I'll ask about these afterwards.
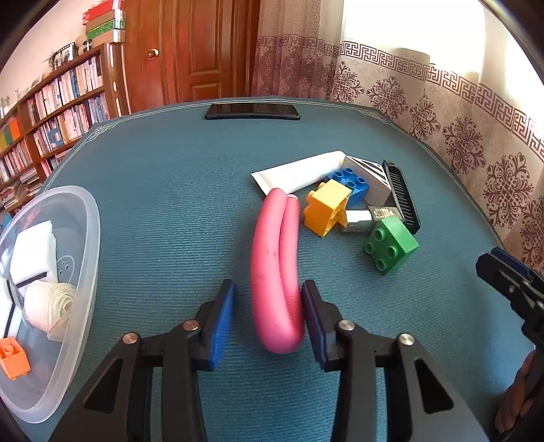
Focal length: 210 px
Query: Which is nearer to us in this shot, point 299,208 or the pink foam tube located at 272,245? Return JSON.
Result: {"answer": "pink foam tube located at 272,245"}
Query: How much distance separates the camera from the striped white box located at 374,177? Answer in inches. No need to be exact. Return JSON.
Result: {"answer_in": 7}
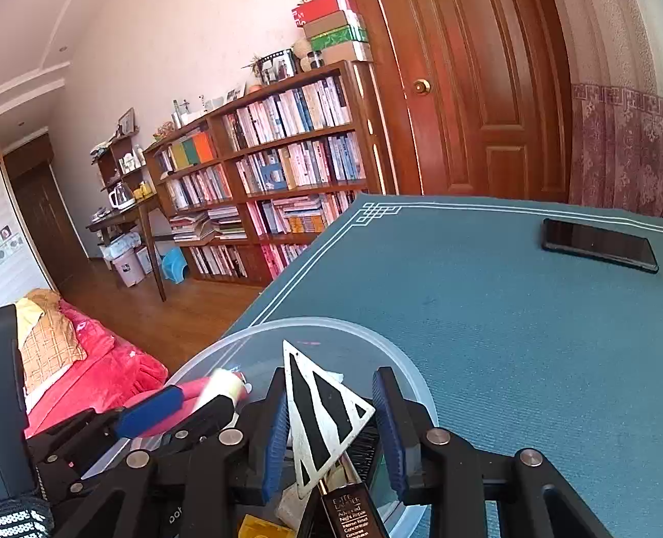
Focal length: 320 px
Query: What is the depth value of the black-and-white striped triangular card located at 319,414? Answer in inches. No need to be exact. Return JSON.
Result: {"answer_in": 4}
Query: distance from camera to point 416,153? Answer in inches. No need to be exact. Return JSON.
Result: {"answer_in": 50}
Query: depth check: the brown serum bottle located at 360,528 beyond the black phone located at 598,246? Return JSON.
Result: {"answer": false}
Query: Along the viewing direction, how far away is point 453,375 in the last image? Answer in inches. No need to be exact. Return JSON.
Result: {"answer_in": 9}
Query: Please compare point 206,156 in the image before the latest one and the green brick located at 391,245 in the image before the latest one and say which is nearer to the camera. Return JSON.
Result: {"answer": "green brick located at 391,245 in the image before the latest one"}
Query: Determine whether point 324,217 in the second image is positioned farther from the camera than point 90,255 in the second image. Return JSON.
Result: {"answer": false}
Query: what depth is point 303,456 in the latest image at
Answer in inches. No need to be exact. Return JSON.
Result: {"answer_in": 3}
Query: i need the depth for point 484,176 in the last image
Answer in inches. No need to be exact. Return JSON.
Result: {"answer_in": 45}
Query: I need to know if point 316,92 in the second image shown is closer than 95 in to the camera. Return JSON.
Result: {"answer": true}
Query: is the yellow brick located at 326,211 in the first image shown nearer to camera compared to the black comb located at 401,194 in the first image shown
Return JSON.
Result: {"answer": true}
